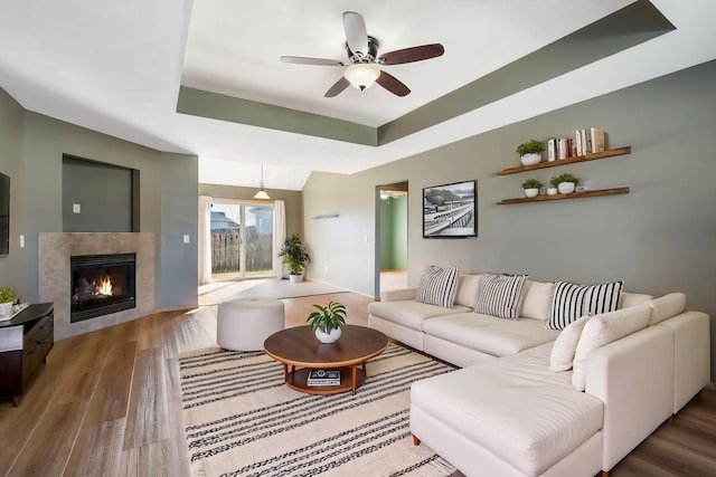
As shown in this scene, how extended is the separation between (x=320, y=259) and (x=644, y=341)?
716 centimetres

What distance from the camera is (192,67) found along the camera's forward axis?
3.10 meters

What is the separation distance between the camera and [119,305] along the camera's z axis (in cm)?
458

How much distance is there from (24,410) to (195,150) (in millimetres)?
3659

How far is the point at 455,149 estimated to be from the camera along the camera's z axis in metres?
4.54

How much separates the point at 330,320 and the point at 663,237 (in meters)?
2.76

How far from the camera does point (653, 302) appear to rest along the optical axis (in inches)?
86.4

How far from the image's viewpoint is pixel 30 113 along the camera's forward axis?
354 centimetres

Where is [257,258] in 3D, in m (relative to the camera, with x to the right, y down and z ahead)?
(-2.70, 0.54, 9.25)

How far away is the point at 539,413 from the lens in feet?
4.86

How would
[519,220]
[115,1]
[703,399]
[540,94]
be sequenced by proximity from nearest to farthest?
[115,1], [703,399], [540,94], [519,220]

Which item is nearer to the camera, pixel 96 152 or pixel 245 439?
pixel 245 439

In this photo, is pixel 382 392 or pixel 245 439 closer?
pixel 245 439

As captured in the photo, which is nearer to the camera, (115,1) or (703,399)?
(115,1)

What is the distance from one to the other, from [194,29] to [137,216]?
3.30 meters

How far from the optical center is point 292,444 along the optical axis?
193 centimetres

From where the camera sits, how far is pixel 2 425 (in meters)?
2.07

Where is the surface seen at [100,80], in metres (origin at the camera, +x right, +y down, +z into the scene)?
(-2.12, -1.30, 2.82)

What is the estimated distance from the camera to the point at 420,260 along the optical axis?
521cm

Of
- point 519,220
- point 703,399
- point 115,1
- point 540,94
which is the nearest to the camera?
point 115,1

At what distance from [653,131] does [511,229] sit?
4.91 feet

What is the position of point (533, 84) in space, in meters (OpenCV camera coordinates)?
(1.47, -1.30, 2.88)

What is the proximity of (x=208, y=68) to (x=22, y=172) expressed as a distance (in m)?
2.23
